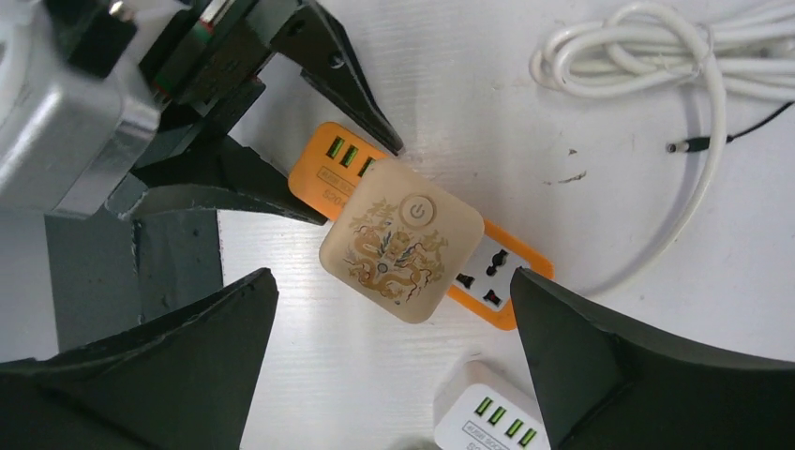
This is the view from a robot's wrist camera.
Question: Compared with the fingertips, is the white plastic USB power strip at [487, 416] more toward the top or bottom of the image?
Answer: The white plastic USB power strip at [487, 416] is nearer the bottom of the image than the fingertips.

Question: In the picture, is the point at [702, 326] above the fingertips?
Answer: No.

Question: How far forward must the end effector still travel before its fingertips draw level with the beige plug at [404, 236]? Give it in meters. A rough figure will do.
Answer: It's 0.02 meters.

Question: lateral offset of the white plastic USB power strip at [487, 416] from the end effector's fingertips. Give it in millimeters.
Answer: Around 53 millimeters to the right.

